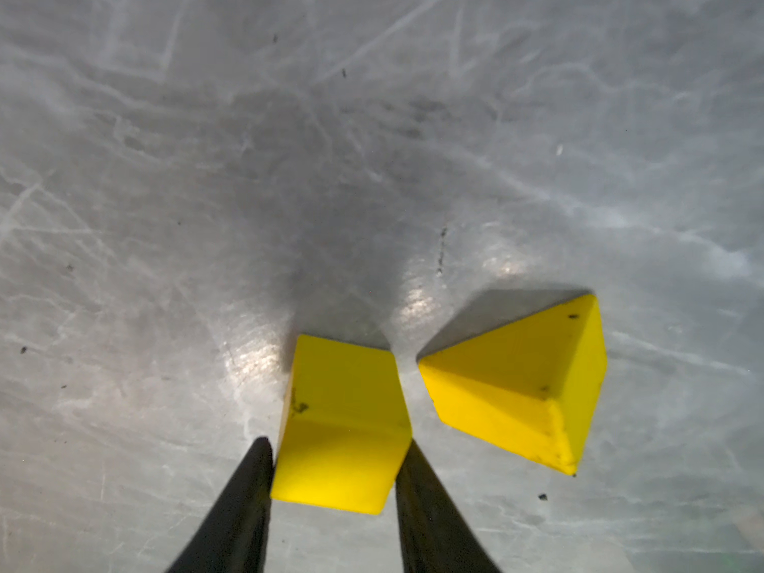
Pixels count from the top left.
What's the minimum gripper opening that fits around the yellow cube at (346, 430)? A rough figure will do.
0.03m
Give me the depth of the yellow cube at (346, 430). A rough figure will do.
0.08m
